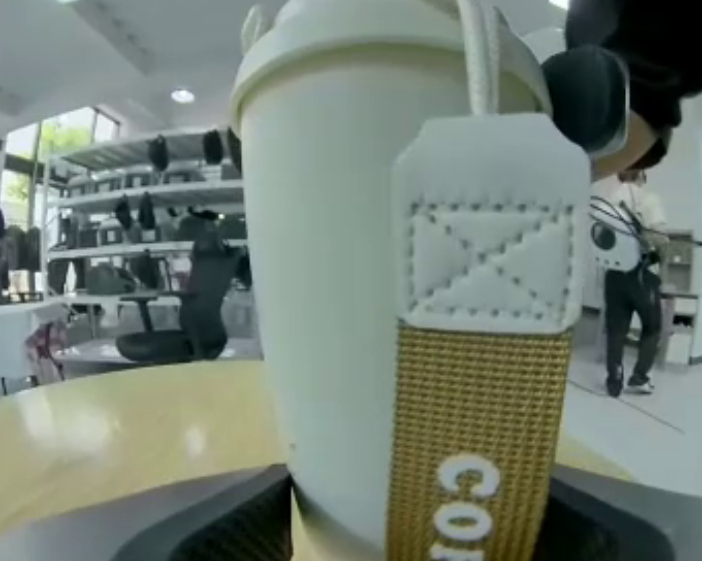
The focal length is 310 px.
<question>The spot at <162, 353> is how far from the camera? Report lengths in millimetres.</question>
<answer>1550 millimetres</answer>
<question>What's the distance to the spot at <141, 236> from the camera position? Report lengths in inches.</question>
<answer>89.7 inches</answer>
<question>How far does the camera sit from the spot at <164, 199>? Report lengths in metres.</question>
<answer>2.436 metres</answer>
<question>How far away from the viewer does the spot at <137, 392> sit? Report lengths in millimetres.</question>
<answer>303 millimetres</answer>
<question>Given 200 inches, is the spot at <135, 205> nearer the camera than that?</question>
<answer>yes</answer>
